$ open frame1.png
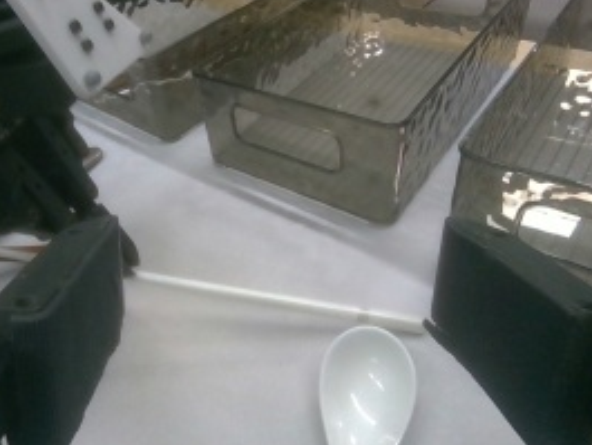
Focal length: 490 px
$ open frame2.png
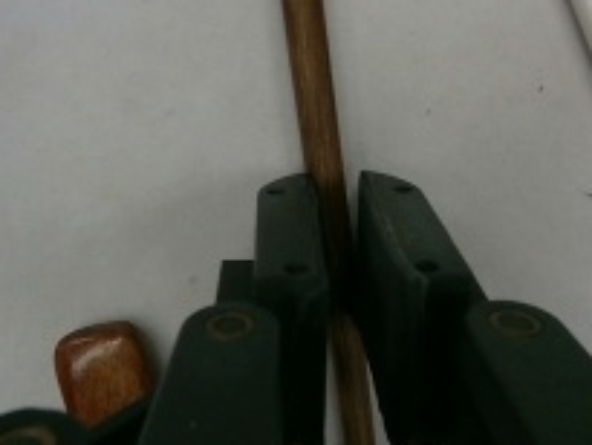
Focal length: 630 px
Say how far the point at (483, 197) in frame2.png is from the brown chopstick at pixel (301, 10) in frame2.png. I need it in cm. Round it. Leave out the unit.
5
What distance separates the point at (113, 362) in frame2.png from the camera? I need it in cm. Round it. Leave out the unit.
11
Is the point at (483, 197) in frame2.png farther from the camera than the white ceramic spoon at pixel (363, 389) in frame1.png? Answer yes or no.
no
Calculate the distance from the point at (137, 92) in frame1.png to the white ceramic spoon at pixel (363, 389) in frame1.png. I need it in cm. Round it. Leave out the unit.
28
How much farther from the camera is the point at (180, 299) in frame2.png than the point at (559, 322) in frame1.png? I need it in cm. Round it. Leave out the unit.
4
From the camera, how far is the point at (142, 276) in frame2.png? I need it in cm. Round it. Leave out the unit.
11
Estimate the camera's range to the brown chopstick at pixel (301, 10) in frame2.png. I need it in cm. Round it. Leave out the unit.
10
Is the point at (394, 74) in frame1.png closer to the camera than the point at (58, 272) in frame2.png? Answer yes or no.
no
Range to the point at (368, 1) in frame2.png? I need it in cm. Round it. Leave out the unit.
11
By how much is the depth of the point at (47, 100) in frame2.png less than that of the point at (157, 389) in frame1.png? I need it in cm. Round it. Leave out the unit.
14
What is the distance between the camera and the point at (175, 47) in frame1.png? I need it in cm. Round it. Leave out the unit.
36
